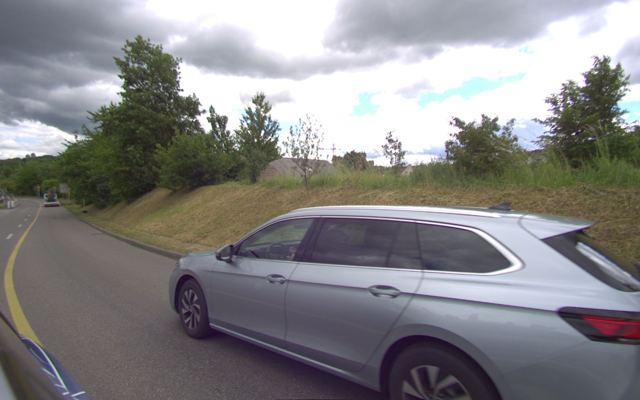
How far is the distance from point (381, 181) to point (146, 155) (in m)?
22.6

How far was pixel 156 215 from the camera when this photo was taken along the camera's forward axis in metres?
19.2

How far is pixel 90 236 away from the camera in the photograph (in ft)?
52.9

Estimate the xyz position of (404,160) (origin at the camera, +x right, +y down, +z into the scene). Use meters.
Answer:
(2.90, -1.21, 10.76)

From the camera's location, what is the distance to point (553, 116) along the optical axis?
9769 mm

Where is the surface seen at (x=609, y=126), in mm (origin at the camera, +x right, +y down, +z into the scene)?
(7258, -1731, 8202)

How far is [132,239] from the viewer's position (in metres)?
13.2

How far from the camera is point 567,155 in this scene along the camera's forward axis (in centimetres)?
882

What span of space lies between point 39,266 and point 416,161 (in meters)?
10.2

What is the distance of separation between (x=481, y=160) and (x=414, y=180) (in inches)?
69.2

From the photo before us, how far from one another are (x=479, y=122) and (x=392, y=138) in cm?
262

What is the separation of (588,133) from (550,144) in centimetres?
88

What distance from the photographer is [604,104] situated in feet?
28.0

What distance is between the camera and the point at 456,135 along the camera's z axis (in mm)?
9316

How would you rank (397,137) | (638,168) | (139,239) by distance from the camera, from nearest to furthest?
(638,168), (397,137), (139,239)

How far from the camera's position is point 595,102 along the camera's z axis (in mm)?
8522

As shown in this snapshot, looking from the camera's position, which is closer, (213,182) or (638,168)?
(638,168)

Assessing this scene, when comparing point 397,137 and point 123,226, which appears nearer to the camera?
point 397,137

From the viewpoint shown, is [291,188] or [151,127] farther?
[151,127]

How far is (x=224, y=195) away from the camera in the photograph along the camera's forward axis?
16665mm

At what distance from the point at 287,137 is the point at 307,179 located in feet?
6.06

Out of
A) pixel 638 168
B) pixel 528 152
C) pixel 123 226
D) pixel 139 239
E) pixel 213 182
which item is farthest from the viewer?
pixel 213 182

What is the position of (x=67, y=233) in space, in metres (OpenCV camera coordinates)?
(-13.18, 1.80, 17.67)
